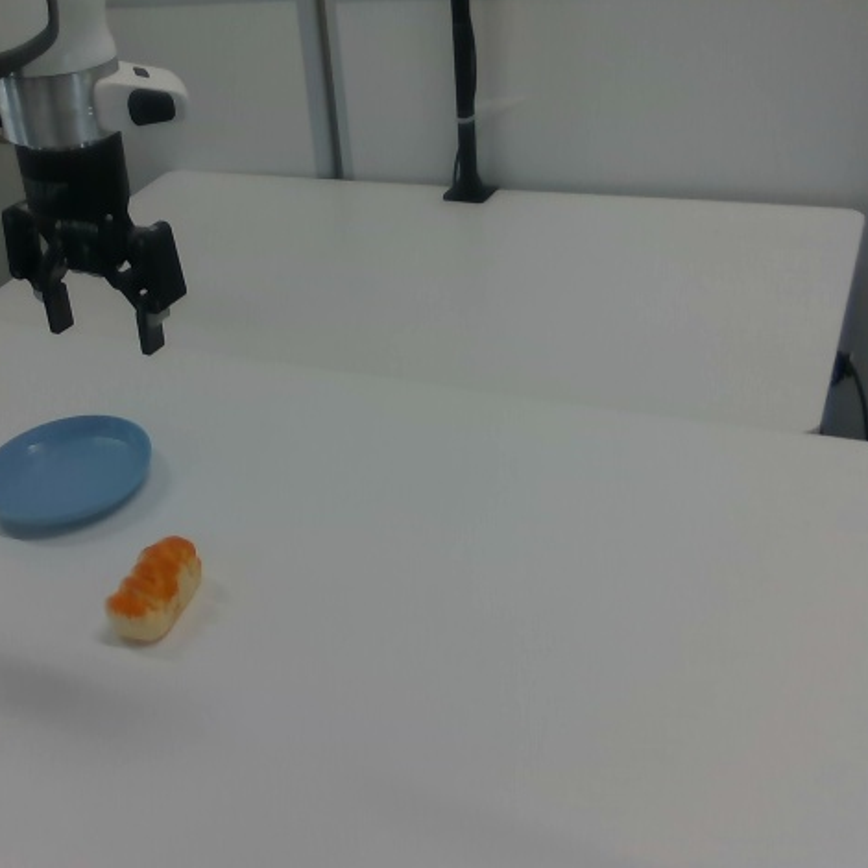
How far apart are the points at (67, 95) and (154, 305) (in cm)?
16.1
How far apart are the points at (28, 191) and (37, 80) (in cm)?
9.0
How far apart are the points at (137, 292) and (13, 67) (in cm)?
18.9
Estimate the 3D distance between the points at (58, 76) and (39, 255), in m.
0.19
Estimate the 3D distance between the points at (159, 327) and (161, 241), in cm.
7.2
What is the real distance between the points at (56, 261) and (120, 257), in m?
0.06
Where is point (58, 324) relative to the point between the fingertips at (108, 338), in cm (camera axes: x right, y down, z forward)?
-4.2, -1.3, 1.1
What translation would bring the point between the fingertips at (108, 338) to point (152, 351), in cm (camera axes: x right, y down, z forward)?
3.9, 1.2, -2.8
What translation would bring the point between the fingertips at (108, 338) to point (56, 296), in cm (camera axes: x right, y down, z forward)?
-4.1, -3.4, 0.2
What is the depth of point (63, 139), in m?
0.76
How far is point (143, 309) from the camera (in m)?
0.83
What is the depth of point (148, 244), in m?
0.80
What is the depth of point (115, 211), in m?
0.81
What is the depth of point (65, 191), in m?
0.78
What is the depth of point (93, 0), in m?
0.73
